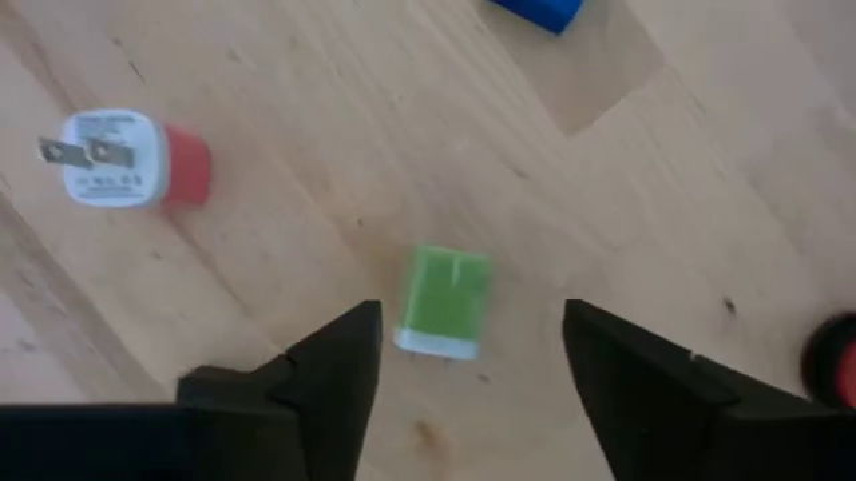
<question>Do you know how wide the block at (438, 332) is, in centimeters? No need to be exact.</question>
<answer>3 cm</answer>
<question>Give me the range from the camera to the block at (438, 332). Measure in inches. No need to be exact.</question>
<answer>6 in</answer>
